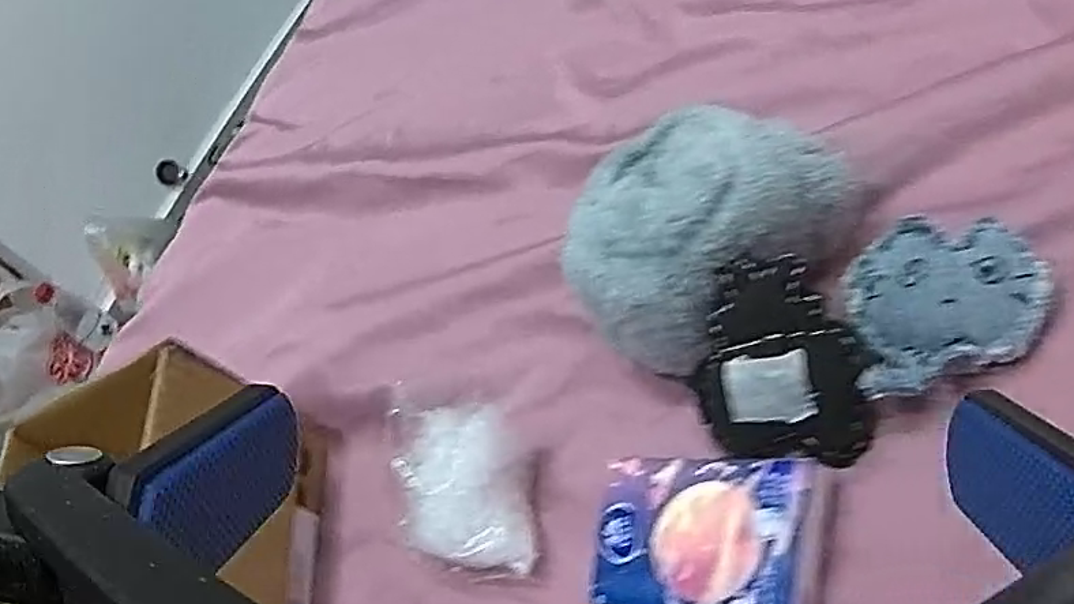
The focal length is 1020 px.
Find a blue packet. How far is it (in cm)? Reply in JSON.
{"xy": [706, 546], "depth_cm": 28.4}
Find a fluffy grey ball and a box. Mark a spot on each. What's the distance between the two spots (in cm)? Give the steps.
Fluffy grey ball: pixel (713, 182), depth ≈ 31.8 cm
Box: pixel (115, 397), depth ≈ 42.1 cm
Difference in the image plane ≈ 28.3 cm
Depth difference = 42.1 − 31.8 = 10.3 cm
Total distance = √(difference in the image plane² + depth difference²) = √(28.3² + 10.3²) = 30.1 cm
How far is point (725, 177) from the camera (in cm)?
31.9
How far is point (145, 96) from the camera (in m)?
1.537
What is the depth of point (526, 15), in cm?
56.6
